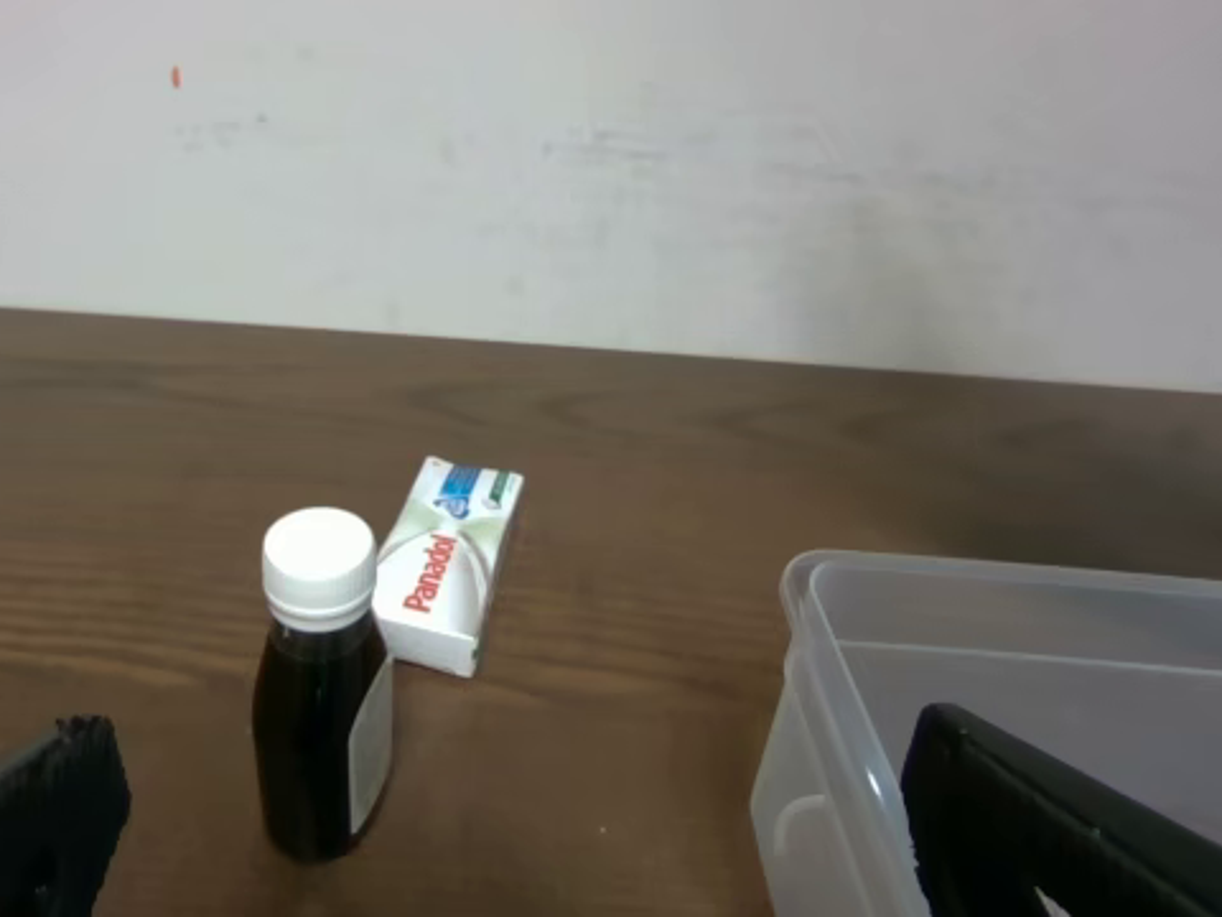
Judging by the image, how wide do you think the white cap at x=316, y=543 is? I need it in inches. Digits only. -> 1
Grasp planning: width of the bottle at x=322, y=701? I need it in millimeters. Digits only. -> 40
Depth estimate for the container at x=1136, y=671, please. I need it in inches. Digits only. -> 11
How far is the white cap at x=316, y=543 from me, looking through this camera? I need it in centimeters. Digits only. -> 22
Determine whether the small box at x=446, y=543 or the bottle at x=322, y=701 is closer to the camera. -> bottle
